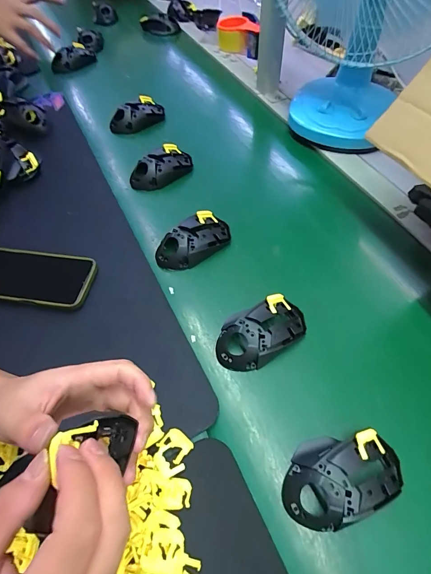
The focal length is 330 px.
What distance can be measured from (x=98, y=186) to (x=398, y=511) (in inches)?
23.77

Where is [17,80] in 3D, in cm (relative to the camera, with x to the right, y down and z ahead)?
(-43.8, -45.6, 73.3)

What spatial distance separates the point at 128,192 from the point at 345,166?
0.592 m

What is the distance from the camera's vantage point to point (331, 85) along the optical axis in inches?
25.81

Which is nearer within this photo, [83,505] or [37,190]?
[83,505]

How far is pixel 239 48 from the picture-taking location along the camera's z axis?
0.846m

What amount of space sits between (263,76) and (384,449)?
0.736m

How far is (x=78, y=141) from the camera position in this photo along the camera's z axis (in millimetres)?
625

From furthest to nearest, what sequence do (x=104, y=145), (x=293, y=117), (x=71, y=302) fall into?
1. (x=104, y=145)
2. (x=293, y=117)
3. (x=71, y=302)

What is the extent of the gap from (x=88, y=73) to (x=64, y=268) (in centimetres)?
64.8

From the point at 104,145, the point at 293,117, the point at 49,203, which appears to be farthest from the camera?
the point at 104,145

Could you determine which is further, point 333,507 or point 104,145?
point 104,145

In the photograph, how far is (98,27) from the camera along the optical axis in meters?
0.938

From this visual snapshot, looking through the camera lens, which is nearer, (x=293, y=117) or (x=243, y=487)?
(x=243, y=487)

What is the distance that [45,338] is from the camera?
1.438 ft

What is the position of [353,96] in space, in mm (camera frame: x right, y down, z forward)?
(258, -356, 612)

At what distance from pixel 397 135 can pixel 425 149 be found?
4.2 centimetres

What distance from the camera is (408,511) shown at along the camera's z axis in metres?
0.331

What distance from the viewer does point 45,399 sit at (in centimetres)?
24.5

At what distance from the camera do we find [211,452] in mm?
332

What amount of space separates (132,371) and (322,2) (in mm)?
582

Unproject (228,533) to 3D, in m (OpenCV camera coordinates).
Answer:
(0.012, 0.225, 0.297)

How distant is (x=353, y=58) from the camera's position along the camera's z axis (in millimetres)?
525
